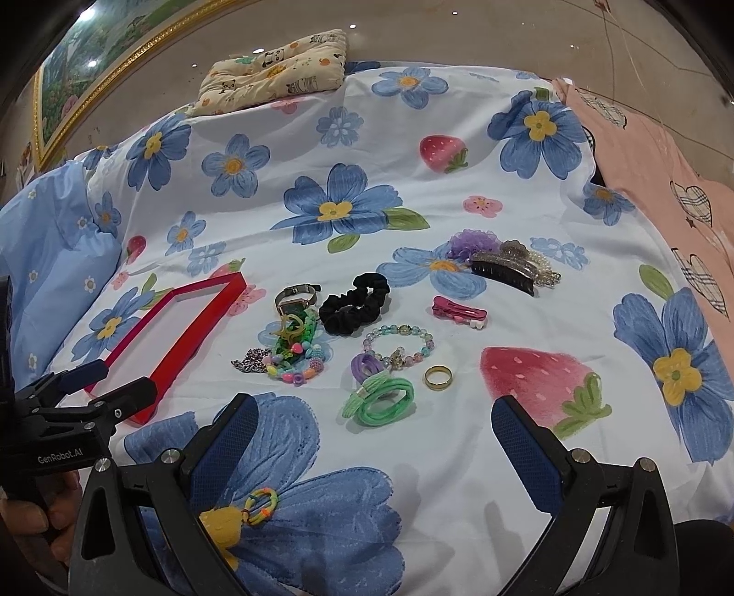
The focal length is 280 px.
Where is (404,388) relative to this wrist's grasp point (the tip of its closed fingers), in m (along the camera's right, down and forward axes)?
(0.022, 0.018, 0.076)

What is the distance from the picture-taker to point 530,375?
0.662 feet

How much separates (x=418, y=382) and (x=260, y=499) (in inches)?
6.18

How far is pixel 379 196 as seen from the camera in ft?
1.912

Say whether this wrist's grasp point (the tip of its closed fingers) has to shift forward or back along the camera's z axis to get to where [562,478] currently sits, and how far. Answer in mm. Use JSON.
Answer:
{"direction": "back", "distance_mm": 74}

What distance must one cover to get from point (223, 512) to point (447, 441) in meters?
0.165

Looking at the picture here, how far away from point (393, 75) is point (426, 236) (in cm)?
46.7

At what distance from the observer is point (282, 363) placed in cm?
27.3

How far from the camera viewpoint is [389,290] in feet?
1.060

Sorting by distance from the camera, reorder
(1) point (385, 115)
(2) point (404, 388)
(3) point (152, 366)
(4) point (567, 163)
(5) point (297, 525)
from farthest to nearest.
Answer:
(1) point (385, 115) > (4) point (567, 163) > (3) point (152, 366) > (2) point (404, 388) > (5) point (297, 525)

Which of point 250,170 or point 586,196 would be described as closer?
point 586,196

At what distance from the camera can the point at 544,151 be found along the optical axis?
0.471 metres

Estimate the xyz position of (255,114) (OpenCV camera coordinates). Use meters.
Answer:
(-0.288, -0.492, 0.519)

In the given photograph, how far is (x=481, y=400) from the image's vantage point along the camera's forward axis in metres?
0.198

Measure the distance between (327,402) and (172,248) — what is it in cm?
68.8

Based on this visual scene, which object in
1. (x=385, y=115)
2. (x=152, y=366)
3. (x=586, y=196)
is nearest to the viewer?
(x=152, y=366)

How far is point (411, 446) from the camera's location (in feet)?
0.594

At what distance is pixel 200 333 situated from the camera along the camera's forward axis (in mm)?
331

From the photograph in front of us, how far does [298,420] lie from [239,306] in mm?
251

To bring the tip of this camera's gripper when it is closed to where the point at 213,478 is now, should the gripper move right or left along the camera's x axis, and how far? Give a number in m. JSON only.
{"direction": "left", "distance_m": 0.051}

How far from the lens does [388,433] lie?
0.195 metres

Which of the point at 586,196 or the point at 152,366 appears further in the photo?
the point at 586,196

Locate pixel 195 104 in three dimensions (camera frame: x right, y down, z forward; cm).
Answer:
(-49.8, -59.1, 50.4)

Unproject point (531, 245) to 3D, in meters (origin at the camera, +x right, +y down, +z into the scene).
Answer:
(0.262, -0.115, 0.407)

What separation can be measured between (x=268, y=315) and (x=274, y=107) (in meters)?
0.536

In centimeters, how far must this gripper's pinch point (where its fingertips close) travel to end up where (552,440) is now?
8.1

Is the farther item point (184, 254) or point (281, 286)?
point (184, 254)
